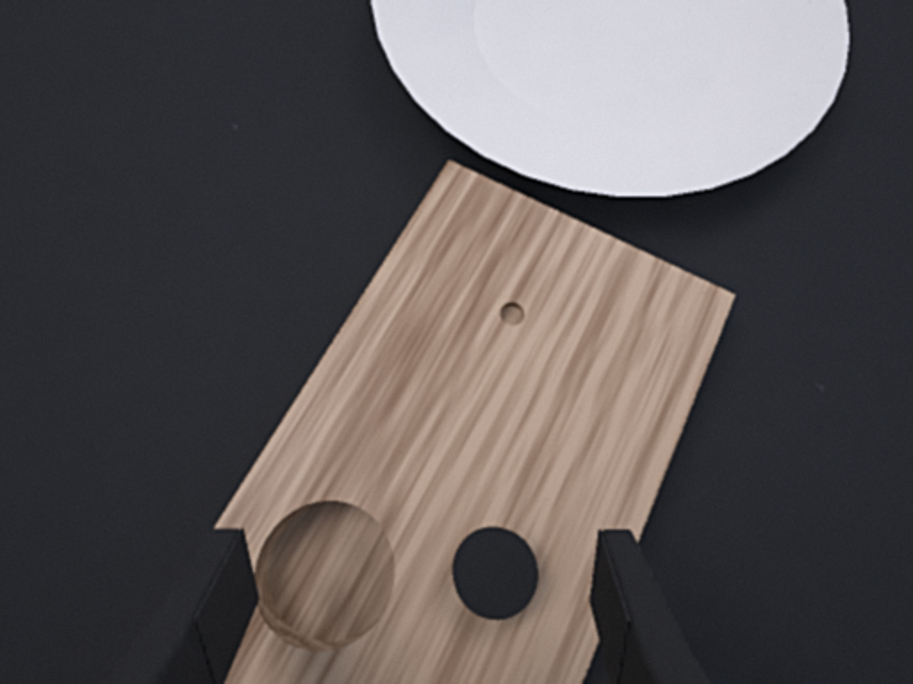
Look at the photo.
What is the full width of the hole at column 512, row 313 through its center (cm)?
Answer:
Approx. 0.8 centimeters
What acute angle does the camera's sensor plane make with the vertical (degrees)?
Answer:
Approx. 72°
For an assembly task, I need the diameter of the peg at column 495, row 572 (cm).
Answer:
Approx. 2.2 centimeters
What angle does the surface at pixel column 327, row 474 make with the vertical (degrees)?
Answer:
Approx. 90°
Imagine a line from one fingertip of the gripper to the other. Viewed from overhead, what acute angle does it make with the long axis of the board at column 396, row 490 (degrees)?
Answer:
Approx. 62°
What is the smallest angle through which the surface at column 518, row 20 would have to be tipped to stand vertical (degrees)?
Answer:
Approx. 90°
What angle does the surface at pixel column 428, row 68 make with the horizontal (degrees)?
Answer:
Approx. 22°
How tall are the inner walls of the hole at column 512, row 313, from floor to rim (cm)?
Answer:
Approx. 0.4 centimeters
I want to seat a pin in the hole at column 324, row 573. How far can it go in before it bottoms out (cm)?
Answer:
Approx. 1.2 centimeters
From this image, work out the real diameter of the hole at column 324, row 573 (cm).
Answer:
Approx. 3.7 centimeters
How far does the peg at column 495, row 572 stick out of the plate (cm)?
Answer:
Approx. 0.7 centimeters
